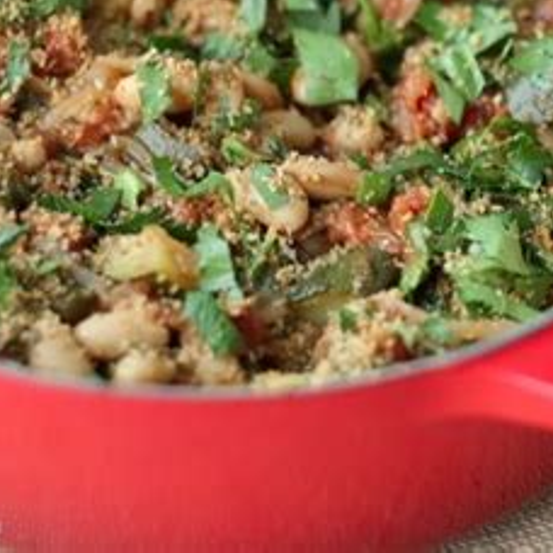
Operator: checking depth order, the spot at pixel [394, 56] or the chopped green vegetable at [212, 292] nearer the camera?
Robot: chopped green vegetable at [212, 292]
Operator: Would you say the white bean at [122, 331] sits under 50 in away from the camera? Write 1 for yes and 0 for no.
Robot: 1
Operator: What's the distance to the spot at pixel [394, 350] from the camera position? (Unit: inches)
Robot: 23.4
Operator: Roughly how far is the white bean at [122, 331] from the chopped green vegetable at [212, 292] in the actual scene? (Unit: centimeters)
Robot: 3.2
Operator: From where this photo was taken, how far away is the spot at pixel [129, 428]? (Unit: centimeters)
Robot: 55.2
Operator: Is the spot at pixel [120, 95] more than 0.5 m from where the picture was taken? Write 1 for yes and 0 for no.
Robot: 1
